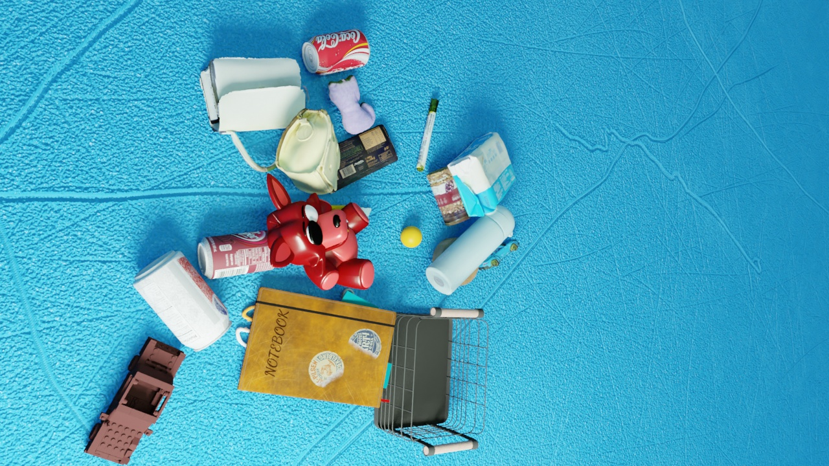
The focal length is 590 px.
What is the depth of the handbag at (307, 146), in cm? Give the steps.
Opposite edges: (307, 109), (307, 193)
Real size parallel to the image plane ≈ 13.3 cm
Size in the image = 193 - 109 = 84 px
Depth = focal length × real size / size in the image = 590 × 13.3 / 84 = 93.4 cm
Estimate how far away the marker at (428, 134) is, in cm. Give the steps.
Opposite edges: (434, 98), (419, 171)
Real size parallel to the image plane ≈ 14.3 cm
Size in the image = √((434 - 419)² + (171 - 98)²) = 75 px
Depth = focal length × real size / size in the image = 590 × 14.3 / 75 = 112.5 cm
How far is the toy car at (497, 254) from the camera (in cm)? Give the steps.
Opposite edges: (483, 269), (516, 240)
Real size parallel to the image plane ≈ 8.9 cm
Size in the image = √((516 - 483)² + (269 - 240)²) = 44 px
Depth = focal length × real size / size in the image = 590 × 8.9 / 44 = 119.3 cm
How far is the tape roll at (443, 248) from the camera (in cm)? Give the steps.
Opposite edges: (439, 242), (467, 284)
Real size parallel to the image plane ≈ 9.8 cm
Size in the image = √((467 - 439)² + (284 - 242)²) = 50 px
Depth = focal length × real size / size in the image = 590 × 9.8 / 50 = 115.6 cm
